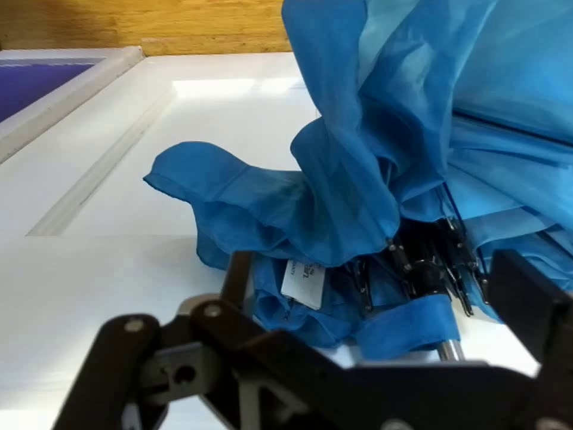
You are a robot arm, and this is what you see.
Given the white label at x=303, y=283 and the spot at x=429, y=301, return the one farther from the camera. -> The white label at x=303, y=283.
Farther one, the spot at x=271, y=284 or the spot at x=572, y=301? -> The spot at x=271, y=284.
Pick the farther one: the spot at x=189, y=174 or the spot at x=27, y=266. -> The spot at x=27, y=266.
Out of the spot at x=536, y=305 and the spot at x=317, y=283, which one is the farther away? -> The spot at x=317, y=283.
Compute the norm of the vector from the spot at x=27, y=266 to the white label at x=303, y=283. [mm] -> 249 mm.
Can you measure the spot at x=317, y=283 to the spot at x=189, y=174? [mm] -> 118 mm.
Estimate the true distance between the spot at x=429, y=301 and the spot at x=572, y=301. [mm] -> 126 mm.
